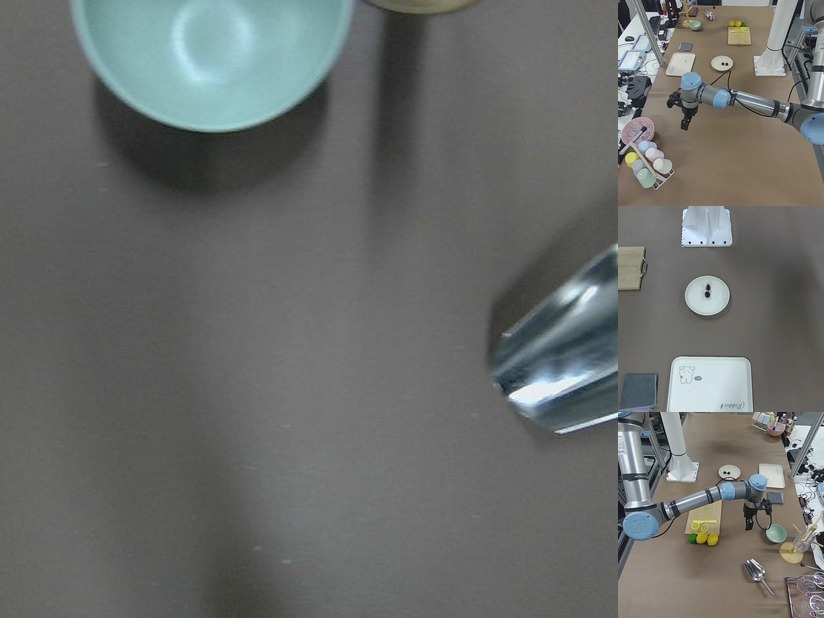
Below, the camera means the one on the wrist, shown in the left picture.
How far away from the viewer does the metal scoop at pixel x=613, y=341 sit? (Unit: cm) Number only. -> 34.6
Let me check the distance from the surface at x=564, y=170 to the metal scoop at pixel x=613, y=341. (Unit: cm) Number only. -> 10.6
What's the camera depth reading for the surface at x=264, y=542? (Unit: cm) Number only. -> 36.3
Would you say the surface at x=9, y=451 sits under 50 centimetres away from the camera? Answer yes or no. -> yes
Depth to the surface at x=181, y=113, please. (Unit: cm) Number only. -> 31.6
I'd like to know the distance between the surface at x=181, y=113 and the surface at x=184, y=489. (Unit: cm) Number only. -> 21.7
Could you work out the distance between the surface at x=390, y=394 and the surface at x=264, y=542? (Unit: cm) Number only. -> 11.8
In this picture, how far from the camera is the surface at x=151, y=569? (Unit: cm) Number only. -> 35.9
